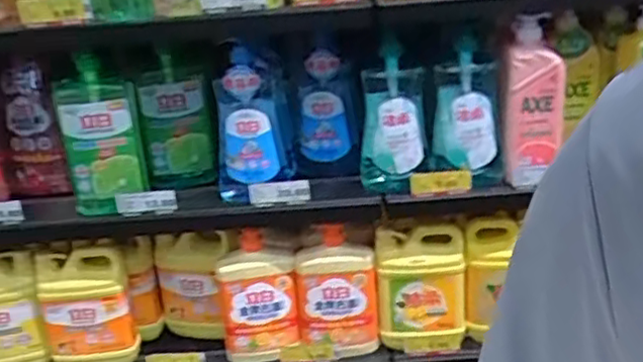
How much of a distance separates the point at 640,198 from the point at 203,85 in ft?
2.947

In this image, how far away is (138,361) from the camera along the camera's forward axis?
1199 millimetres

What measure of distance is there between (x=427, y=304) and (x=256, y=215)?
0.336 meters

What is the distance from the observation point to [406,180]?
1.088 meters

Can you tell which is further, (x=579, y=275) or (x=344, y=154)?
(x=344, y=154)

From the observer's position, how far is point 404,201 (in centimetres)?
109.8

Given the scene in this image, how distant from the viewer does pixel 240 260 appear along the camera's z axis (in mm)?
1145

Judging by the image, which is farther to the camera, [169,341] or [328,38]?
[169,341]

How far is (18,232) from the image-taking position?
1109 mm

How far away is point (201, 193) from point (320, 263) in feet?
0.745

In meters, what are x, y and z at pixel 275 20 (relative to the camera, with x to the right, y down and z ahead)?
(-0.063, -0.218, 0.935)

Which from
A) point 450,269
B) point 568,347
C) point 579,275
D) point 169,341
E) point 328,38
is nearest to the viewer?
point 579,275

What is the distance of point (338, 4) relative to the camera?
961 mm

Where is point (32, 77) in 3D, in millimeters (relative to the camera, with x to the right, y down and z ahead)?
(-466, -167, 1108)

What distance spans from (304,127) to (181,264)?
34.2 centimetres

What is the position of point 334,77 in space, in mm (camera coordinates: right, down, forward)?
(21, -171, 1130)

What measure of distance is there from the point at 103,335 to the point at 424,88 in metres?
0.703

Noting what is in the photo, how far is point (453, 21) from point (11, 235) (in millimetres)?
779

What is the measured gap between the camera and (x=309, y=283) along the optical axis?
1.149 meters

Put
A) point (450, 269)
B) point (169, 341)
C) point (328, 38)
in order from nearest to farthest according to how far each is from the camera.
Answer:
1. point (328, 38)
2. point (450, 269)
3. point (169, 341)

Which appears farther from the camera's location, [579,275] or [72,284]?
[72,284]

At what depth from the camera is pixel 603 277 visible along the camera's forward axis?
0.957ft

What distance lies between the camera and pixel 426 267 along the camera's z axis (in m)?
1.155
